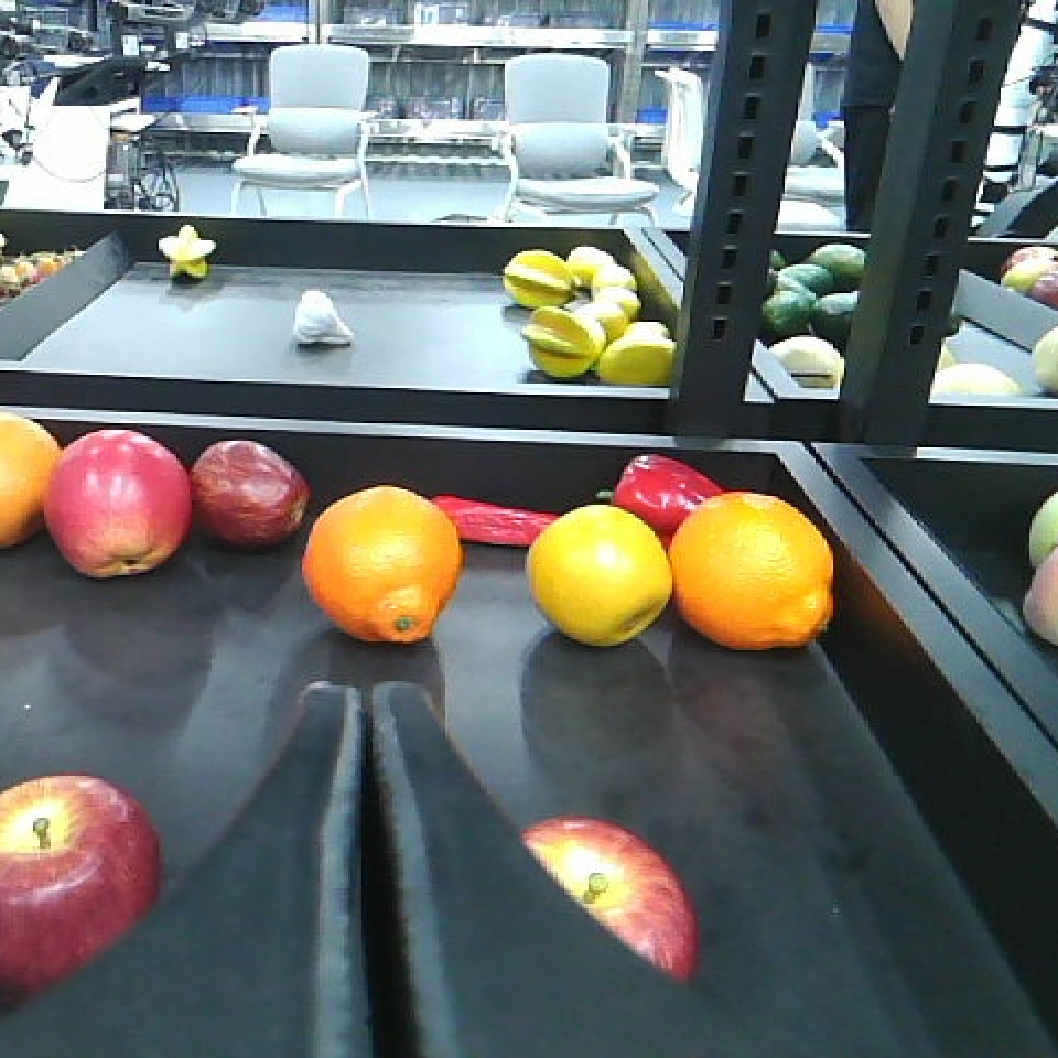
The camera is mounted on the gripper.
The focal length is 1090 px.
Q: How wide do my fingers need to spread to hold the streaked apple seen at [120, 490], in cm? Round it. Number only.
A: 9
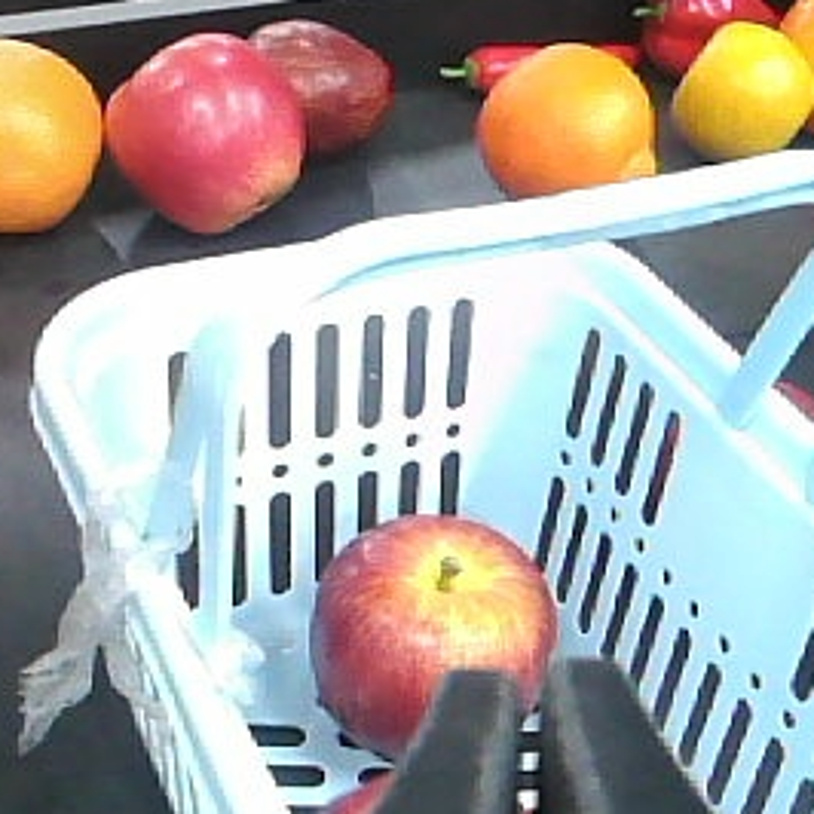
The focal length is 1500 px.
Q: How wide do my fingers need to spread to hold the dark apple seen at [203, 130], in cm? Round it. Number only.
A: 9
